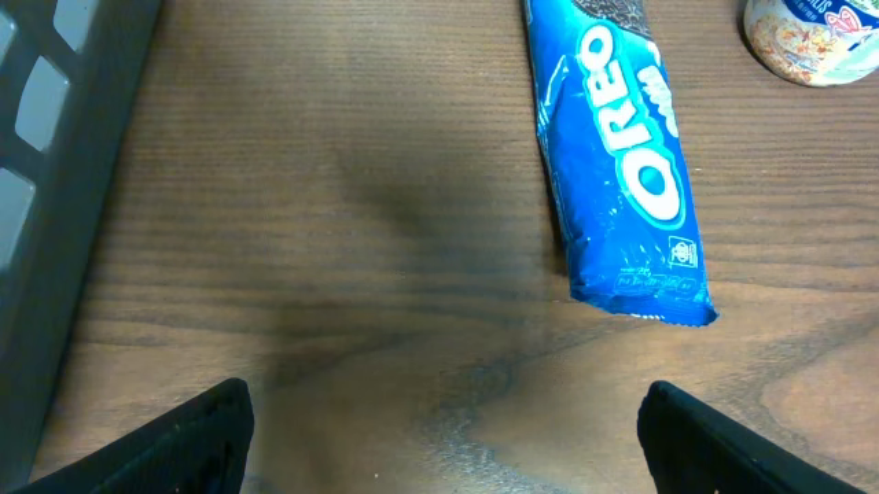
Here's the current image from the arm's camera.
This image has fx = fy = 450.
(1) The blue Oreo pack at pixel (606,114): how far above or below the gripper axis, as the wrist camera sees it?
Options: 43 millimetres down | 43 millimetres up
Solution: 43 millimetres up
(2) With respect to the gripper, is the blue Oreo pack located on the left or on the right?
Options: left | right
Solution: right
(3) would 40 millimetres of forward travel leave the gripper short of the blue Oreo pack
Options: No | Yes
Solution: Yes
